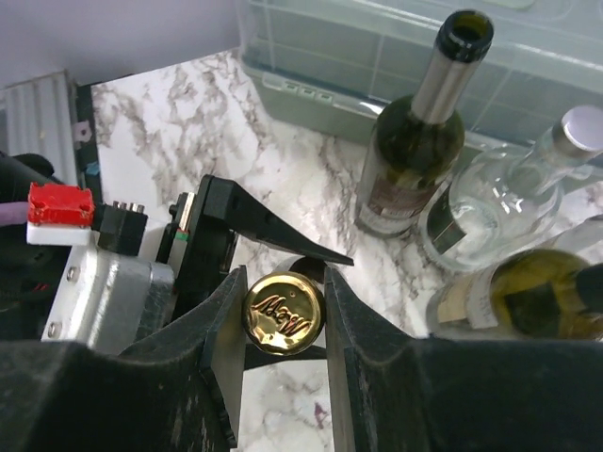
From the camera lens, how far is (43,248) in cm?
18.1

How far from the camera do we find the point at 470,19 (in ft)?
0.648

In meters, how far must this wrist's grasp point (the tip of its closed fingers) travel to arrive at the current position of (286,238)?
0.080

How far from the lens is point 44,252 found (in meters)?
0.184

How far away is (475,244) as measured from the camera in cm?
35.3

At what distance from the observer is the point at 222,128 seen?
0.521 metres

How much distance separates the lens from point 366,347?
7.3cm

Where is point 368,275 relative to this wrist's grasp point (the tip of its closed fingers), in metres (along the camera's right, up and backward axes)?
(0.084, -0.037, -0.300)

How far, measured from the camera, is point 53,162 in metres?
0.517

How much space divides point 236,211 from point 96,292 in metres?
0.084

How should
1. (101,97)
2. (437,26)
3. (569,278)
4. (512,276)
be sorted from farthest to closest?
(101,97)
(437,26)
(512,276)
(569,278)

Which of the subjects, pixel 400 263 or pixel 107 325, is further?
pixel 400 263

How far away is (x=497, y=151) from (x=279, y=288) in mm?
293

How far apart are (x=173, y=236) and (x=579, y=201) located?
0.504m

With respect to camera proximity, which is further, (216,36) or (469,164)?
(216,36)

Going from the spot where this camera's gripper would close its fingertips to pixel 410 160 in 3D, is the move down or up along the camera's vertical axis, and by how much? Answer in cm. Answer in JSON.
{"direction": "up", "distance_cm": 7.2}

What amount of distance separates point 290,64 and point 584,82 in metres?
0.265

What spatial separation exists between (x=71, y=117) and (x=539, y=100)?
0.601m

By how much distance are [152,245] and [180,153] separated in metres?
0.359

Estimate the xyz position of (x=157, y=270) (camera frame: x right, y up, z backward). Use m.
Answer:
(-0.053, -0.015, -0.133)

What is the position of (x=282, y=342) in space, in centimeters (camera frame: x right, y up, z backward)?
(-0.7, -3.7, -11.9)

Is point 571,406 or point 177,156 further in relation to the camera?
point 177,156

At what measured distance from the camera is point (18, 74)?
1.783 ft

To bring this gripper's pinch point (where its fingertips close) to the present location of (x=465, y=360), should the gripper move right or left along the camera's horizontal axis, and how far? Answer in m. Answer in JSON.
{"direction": "right", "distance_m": 0.020}

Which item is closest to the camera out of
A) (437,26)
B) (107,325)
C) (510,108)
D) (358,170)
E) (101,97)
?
(107,325)

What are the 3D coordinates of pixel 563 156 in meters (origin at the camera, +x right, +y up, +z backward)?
(0.171, 0.048, -0.241)

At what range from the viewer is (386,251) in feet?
1.499
